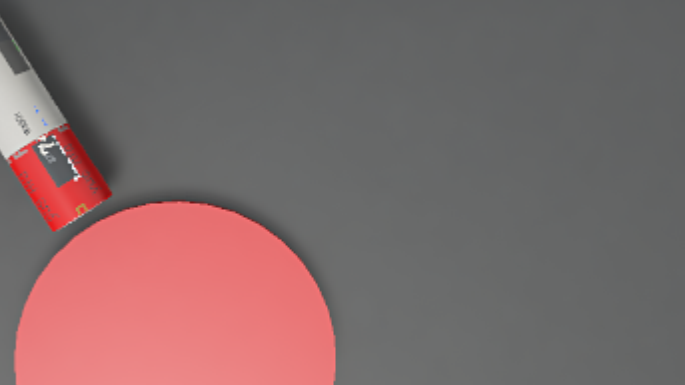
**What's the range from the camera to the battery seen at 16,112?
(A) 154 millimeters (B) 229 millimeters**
B

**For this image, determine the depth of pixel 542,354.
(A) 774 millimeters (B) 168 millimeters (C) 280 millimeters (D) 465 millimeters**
C

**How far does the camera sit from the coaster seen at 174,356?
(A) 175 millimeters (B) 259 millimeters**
B

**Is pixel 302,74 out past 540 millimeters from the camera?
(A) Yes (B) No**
B

